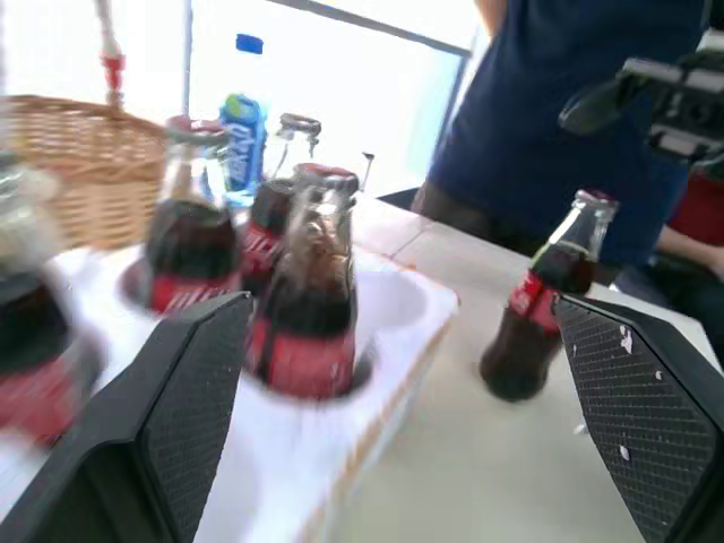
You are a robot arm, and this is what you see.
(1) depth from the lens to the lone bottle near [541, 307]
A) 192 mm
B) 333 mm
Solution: B
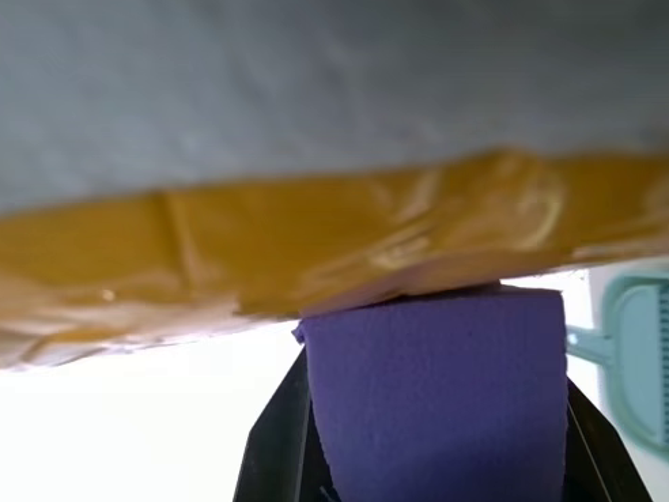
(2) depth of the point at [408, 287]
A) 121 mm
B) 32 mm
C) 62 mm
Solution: C
